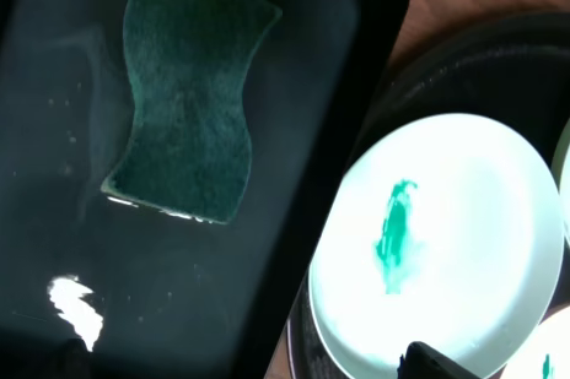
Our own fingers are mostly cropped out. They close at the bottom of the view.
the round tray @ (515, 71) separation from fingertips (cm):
27.6
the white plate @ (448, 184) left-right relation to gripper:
right
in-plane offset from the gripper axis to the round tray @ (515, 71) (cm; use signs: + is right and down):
(17.7, -4.7)
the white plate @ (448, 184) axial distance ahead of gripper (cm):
17.4
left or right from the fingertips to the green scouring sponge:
left
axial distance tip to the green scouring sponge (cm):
13.7
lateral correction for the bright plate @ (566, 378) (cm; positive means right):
24.8
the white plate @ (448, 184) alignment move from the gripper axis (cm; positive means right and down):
(13.3, 2.0)
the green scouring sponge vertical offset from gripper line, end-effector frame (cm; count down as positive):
-6.7
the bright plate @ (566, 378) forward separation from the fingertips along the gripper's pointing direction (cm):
15.1
